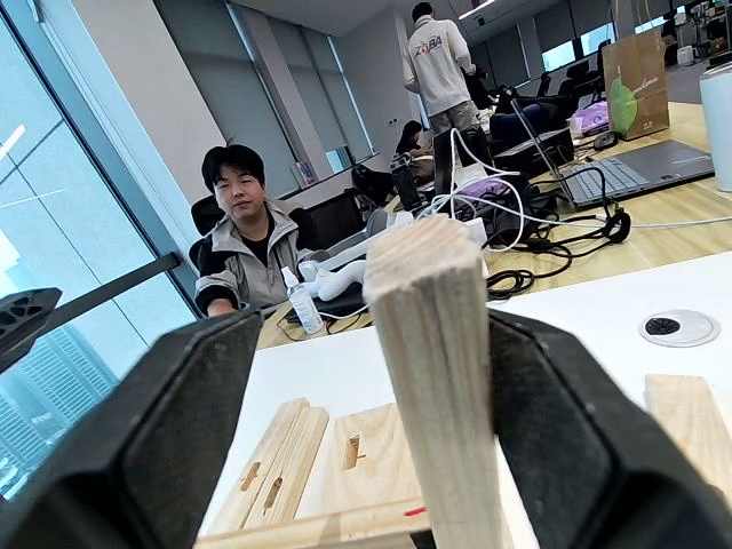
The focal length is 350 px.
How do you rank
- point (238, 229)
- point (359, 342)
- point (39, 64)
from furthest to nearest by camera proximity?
point (39, 64) → point (238, 229) → point (359, 342)

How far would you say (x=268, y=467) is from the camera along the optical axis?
1.157 ft

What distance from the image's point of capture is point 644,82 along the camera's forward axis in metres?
0.969

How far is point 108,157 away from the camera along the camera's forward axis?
1.582m

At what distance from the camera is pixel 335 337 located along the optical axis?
601 millimetres

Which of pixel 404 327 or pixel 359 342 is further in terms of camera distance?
pixel 359 342

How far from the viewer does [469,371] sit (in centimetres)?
7.7

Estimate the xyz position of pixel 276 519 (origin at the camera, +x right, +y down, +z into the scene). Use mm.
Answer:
(-74, 186, 289)

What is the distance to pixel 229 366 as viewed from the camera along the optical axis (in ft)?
0.263

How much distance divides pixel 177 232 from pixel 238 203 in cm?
73.3

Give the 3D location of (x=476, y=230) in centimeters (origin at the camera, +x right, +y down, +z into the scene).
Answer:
(19.0, -11.1, 59.7)

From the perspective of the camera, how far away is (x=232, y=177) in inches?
44.64

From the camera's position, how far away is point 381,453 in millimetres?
301

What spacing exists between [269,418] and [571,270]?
47.5cm

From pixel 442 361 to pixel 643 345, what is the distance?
1.122 feet

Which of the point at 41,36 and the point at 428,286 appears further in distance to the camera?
the point at 41,36

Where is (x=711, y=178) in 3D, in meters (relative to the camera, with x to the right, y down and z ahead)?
(0.587, -0.197, 0.582)

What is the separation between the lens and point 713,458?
19.9cm

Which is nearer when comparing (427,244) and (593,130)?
(427,244)

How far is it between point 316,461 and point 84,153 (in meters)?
1.947

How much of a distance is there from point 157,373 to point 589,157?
4.227 feet

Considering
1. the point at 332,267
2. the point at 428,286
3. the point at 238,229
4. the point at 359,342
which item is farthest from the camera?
the point at 238,229

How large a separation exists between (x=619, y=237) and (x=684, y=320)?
231mm
